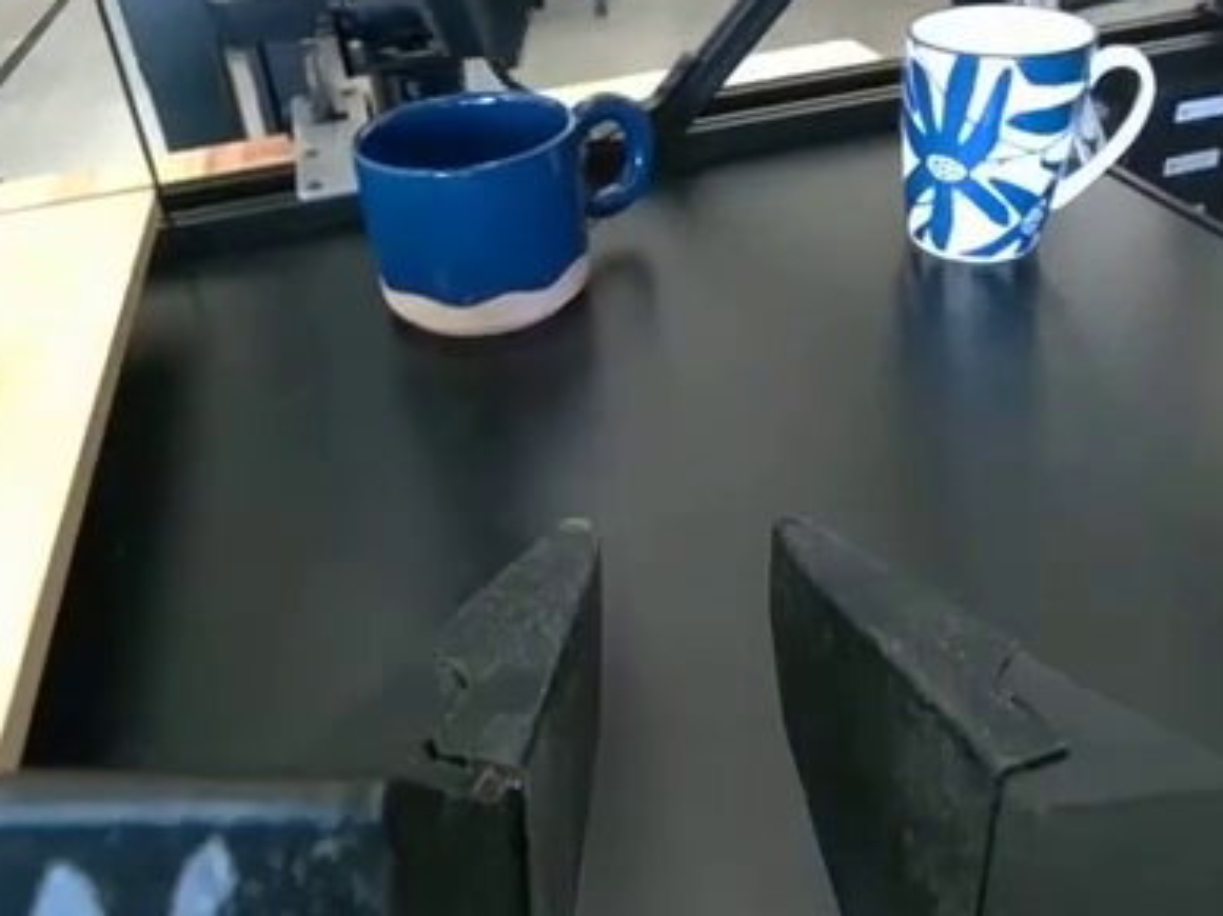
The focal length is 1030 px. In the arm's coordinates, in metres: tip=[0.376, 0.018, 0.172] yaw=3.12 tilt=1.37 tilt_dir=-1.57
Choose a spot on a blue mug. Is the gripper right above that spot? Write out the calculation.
Blue mug: at (488, 203)
Going straight down, the gripper lands: below the image
Error right in the image: about -0.068 m
Error up in the image: about 0.337 m
Image right, in the arm's axes = (cos(yaw), sin(yaw)) = (cos(3.12), sin(3.12)) = (-1.000, 0.022)
Image up, in the arm's axes = (-sin(yaw), cos(yaw)) = (-0.022, -1.000)
Move = error right * image right + error up * image up = -0.068 * (-1.000, 0.022) + 0.337 * (-0.022, -1.000) = (0.061, -0.338) m
New position = tip + move = (0.376, 0.018) + (0.061, -0.338) = (0.437, -0.320) m
Length of the move = sqrt(0.061^2 + (-0.338)^2) = 0.343 m
Lined up (within 0.02 m)? 0.343 >= 0.02, so no
